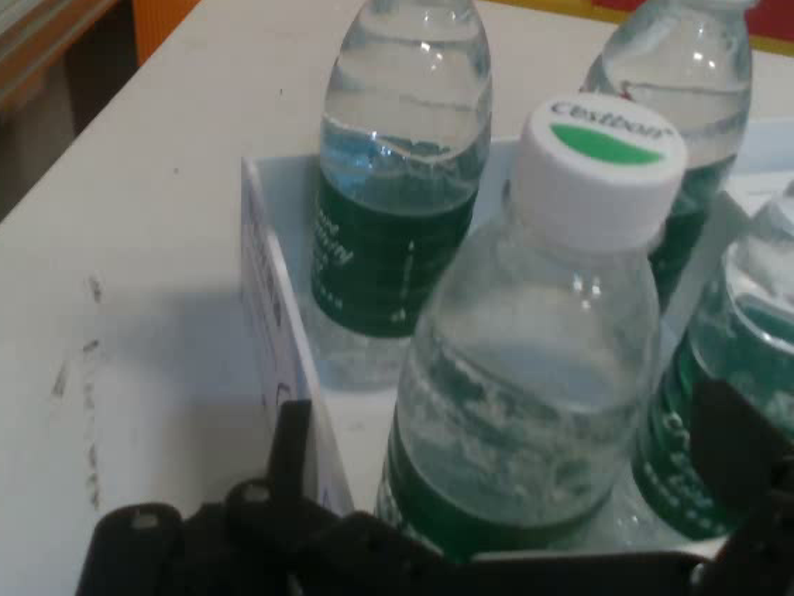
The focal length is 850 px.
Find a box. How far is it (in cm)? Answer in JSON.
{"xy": [278, 185], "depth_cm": 34.9}
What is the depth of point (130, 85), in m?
0.53
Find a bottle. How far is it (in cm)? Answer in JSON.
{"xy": [529, 372], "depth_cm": 18.2}
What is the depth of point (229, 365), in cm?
36.4
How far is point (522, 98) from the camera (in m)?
0.57
